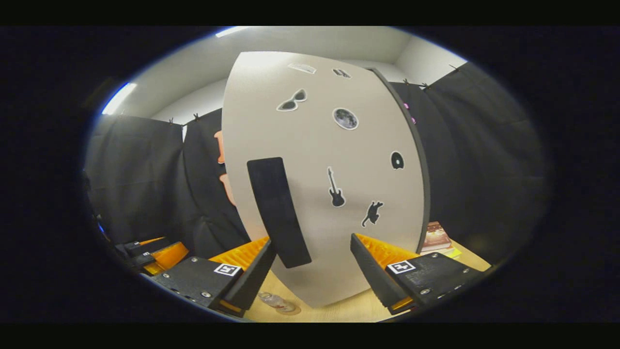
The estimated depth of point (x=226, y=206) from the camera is 68 cm.
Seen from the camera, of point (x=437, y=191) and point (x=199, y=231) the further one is point (x=437, y=191).
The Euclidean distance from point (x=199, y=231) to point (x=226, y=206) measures 27 cm.
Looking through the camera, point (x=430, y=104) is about 71 cm away.
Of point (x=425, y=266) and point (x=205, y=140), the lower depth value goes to point (x=425, y=266).
